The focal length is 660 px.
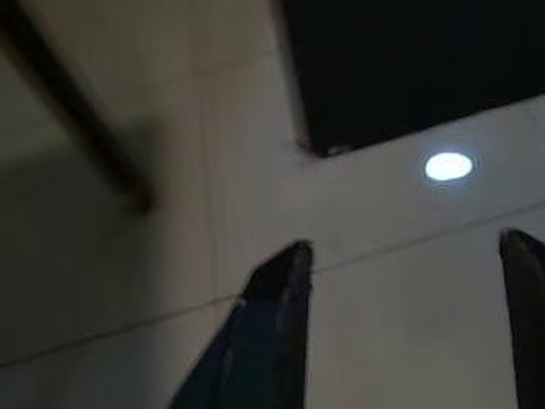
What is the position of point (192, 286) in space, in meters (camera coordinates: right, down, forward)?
(-0.115, 0.120, 1.007)

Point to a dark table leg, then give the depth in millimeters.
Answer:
(47, 64), 891 millimeters

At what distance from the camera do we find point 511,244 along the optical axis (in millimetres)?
115

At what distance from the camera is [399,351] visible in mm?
845

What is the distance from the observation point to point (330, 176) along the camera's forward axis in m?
1.06

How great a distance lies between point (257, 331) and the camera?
85 millimetres

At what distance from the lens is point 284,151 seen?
44.32 inches

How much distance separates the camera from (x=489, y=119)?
1033 mm

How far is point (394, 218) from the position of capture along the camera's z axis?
0.97 meters

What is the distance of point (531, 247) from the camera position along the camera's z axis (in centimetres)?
10.0
